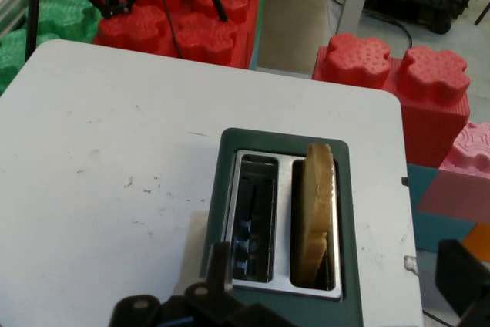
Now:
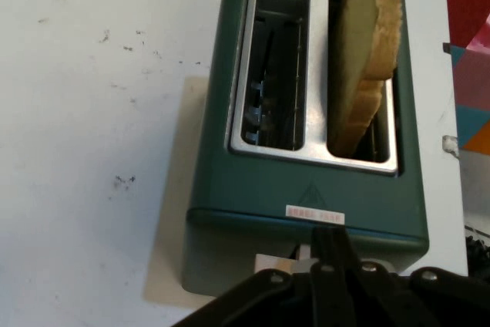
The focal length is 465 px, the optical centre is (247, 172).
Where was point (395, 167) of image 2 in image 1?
[340, 294]
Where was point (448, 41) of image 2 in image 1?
[405, 175]
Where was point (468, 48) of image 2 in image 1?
[440, 169]
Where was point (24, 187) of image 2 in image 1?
[61, 310]
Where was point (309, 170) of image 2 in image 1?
[276, 297]
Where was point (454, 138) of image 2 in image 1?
[413, 258]
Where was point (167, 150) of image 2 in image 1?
[176, 274]
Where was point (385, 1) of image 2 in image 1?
[322, 181]
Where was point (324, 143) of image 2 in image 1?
[288, 276]
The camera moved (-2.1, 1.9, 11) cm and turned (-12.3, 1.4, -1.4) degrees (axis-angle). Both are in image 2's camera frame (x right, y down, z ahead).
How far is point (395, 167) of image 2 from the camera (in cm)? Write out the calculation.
In image 1: (340, 294)
Lens distortion: small
Corrected for the turn = (340, 294) rotated by (12.3, -1.4, 1.4) degrees = (324, 193)
Shift in x = 324 - 395 = -71 px
Pixels from centre = 324 - 247 = 77 px
Depth = (focal length · move right - pixels from centre · move ahead) / shift = (465 · (-2.1) - 77 · 11) / (-71) = (-976.5 - 847) / (-71) = -1823.5 / (-71) = 25.7 cm
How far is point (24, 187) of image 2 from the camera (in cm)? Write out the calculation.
In image 1: (61, 310)
Lens distortion: small
Corrected for the turn = (61, 310) rotated by (12.3, -1.4, 1.4) degrees = (53, 203)
Shift in x = 53 - 24 = 29 px
Pixels from centre = 53 - 247 = -194 px
Depth = (focal length · move right - pixels from centre · move ahead) / shift = (465 · (-2.1) - (-194) · 11) / 29 = (-976.5 - (-2134)) / 29 = 1157.5 / 29 = 39.9 cm
